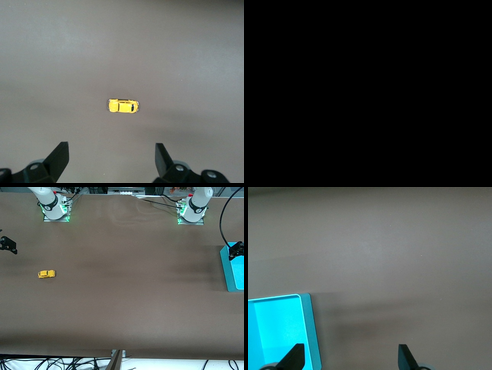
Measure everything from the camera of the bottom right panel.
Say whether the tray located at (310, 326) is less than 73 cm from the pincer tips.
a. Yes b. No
a
